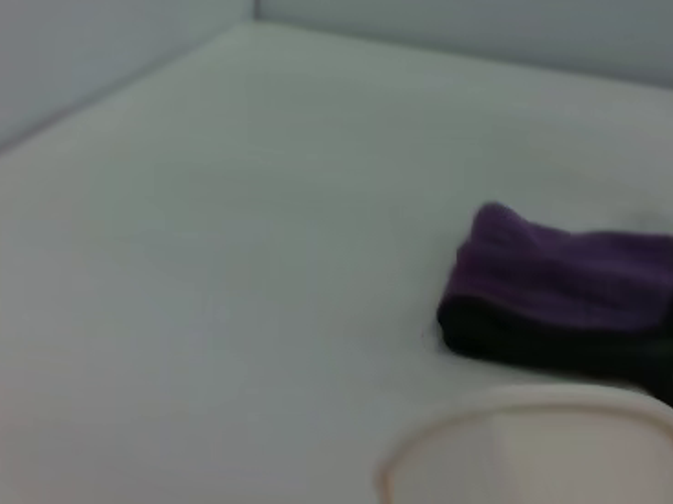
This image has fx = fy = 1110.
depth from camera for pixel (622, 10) about 775mm
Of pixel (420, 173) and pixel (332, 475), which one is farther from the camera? pixel (420, 173)
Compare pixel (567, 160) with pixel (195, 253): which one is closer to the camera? pixel (195, 253)
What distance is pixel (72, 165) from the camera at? about 597mm
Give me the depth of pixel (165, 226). about 542mm
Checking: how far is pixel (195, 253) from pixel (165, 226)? about 31mm
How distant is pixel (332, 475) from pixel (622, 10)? about 499mm
